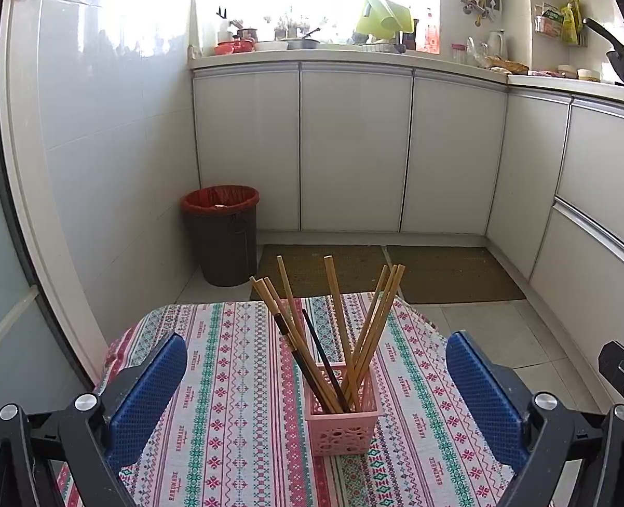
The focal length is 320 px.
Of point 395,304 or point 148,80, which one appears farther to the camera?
point 148,80

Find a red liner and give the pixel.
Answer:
(220, 205)

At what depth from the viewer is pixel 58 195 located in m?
0.452

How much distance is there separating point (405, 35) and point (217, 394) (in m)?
1.729

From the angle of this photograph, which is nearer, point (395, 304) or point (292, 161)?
point (395, 304)

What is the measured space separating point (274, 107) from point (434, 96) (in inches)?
23.17

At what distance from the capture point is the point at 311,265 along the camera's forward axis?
1.225 metres

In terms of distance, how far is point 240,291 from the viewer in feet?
3.563

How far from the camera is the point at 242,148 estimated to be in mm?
1136

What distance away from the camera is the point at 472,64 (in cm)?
124.6

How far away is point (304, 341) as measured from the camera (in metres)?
0.325

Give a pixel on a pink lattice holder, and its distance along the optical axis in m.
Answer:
(342, 422), 0.288 m

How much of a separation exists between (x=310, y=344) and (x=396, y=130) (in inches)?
35.01

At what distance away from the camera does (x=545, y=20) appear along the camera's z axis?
2.882ft

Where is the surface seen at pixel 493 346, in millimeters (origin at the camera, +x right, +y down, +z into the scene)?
(543, 281, 822)

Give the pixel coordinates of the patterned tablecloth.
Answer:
(235, 427)

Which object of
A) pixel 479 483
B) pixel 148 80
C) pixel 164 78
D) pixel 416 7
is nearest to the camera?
pixel 479 483

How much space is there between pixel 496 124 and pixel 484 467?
3.903 feet

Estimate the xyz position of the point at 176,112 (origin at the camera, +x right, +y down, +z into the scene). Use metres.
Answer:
(-0.455, -0.468, 0.931)

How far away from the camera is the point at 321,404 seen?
325 millimetres
